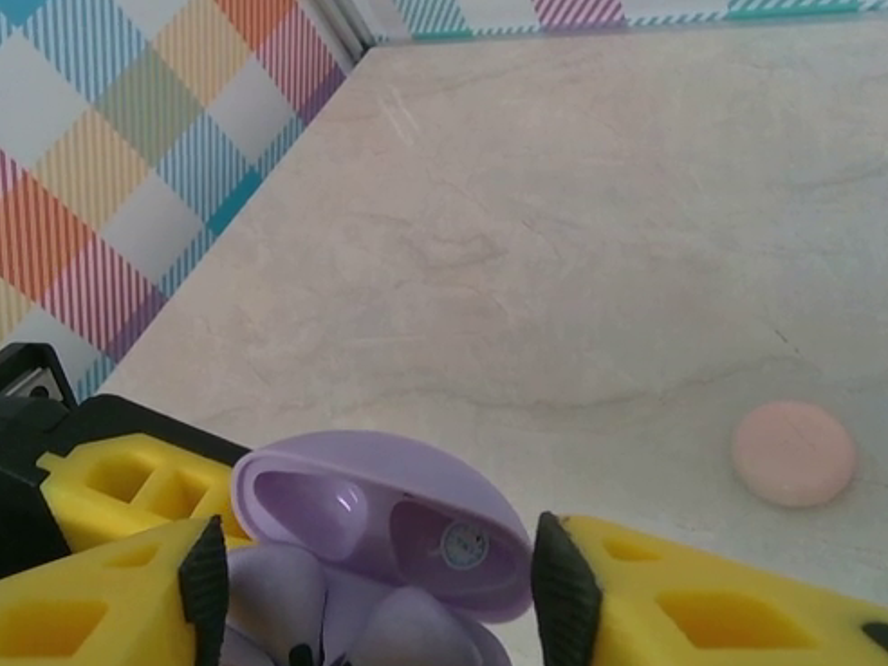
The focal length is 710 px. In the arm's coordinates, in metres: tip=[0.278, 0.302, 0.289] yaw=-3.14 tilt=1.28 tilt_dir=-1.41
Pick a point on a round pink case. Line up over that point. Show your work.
Round pink case: pixel (793, 453)
Spot straight below the gripper: (415, 585)
Offset right in the image ≈ 0.077 m
Offset up in the image ≈ 0.130 m
Image right, in the arm's axes = (cos(yaw), sin(yaw)) = (cos(-3.14), sin(-3.14)) = (-1.000, -0.002)
Image up, in the arm's axes = (-sin(yaw), cos(yaw)) = (0.002, -1.000)
Move = offset right * image right + offset up * image up = 0.077 * (-1.000, -0.002) + 0.130 * (0.002, -1.000) = (-0.077, -0.130) m
Goal = tip + move = (0.278, 0.302) + (-0.077, -0.130) = (0.201, 0.172) m
Distance to move = sqrt((-0.077)^2 + (-0.130)^2) = 0.151 m
Lined up already (within 0.02 m)? 0.151 >= 0.02, so no
